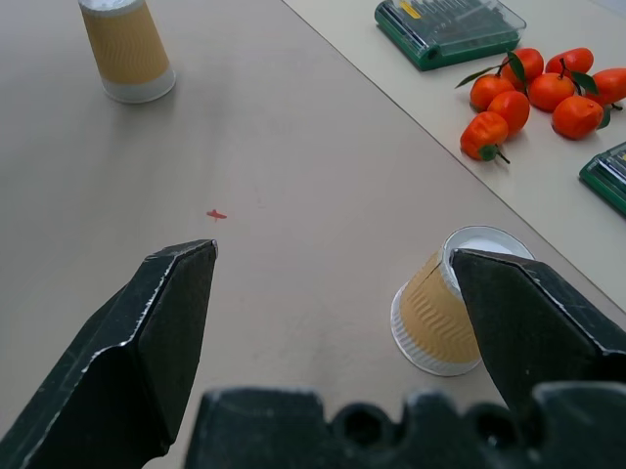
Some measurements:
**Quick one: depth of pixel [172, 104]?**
The depth is 368 millimeters.

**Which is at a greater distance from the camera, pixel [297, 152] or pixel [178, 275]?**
Pixel [297, 152] is more distant.

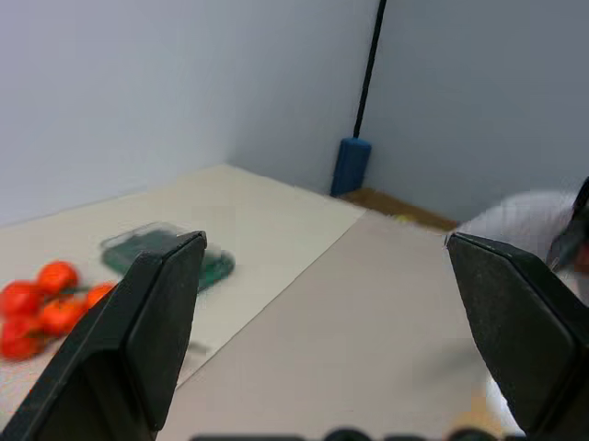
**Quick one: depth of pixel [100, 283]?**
The depth is 435 millimeters.

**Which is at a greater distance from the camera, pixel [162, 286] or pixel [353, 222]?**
Pixel [353, 222] is more distant.

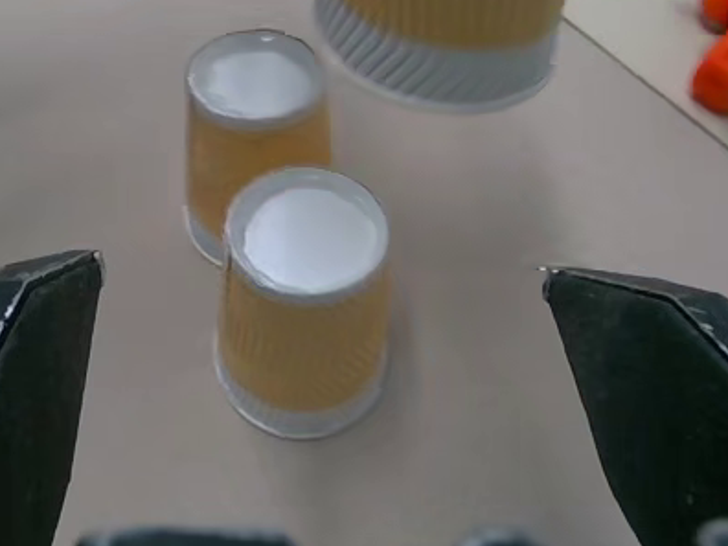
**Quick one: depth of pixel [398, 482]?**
The depth is 260 millimeters.

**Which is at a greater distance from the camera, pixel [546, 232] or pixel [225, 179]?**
Pixel [546, 232] is more distant.

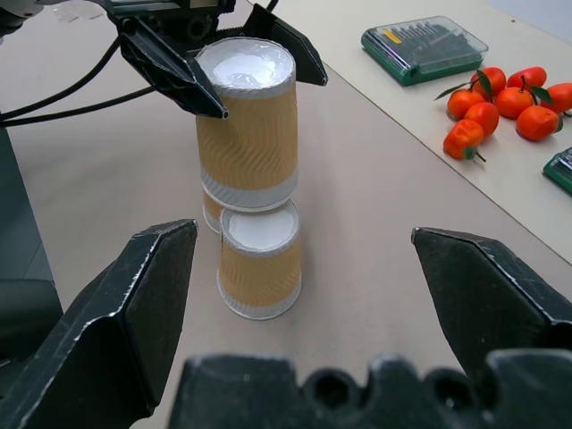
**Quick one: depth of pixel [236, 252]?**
The depth is 209 millimeters.

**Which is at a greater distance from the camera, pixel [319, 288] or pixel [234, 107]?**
Pixel [319, 288] is more distant.

